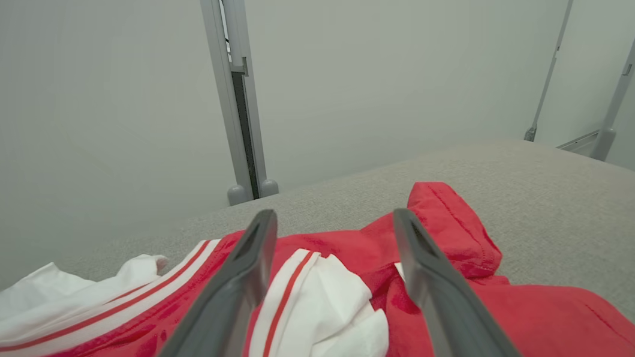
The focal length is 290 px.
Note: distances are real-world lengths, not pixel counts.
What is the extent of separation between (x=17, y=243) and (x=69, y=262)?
0.383 meters

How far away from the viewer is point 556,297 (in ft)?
0.559

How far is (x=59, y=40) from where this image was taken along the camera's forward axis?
0.463 m

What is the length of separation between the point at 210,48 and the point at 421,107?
543 millimetres

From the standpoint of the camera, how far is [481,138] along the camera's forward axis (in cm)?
97.5

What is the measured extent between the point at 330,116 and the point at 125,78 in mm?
399

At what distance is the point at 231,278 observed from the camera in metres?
0.076

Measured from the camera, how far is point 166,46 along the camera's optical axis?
0.530 m

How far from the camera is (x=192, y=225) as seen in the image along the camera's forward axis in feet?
1.084

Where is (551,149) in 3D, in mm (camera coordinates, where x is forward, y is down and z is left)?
(493, -54, -421)

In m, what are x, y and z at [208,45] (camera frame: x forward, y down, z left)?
(0.558, -0.238, 0.195)

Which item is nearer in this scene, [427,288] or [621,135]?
[427,288]

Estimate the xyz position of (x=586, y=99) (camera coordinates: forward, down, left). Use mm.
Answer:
(1102, -328, -1093)

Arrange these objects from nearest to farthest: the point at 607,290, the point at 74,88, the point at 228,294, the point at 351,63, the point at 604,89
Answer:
the point at 228,294
the point at 607,290
the point at 74,88
the point at 351,63
the point at 604,89

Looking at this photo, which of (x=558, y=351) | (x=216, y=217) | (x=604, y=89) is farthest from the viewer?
(x=604, y=89)

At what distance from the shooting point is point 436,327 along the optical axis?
68 mm

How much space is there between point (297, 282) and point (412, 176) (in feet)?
0.919

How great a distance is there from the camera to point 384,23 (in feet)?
2.199

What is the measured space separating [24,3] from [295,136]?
0.471 metres

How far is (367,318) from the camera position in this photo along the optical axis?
0.163m

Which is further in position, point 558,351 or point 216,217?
point 216,217

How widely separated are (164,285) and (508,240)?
28.6 centimetres

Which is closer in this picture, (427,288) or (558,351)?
(427,288)
